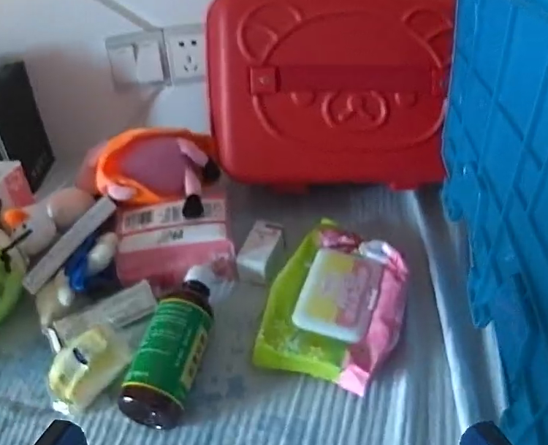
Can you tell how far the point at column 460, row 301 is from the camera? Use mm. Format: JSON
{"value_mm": 377}
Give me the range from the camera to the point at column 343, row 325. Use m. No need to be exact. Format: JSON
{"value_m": 0.35}
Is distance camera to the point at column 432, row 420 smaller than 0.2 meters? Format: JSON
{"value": false}
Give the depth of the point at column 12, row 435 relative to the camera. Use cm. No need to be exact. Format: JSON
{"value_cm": 30}
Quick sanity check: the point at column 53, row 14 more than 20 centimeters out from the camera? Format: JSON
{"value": true}
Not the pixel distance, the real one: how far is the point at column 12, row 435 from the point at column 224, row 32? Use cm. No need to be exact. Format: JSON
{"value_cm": 41}
